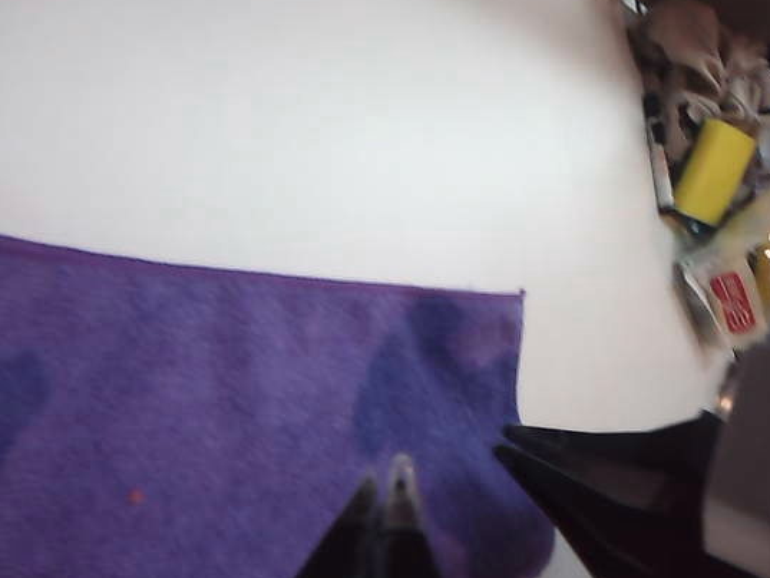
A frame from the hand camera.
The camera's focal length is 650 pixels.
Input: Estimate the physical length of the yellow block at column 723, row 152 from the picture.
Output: About 0.099 metres.
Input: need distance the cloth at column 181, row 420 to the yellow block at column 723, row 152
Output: About 0.617 metres.
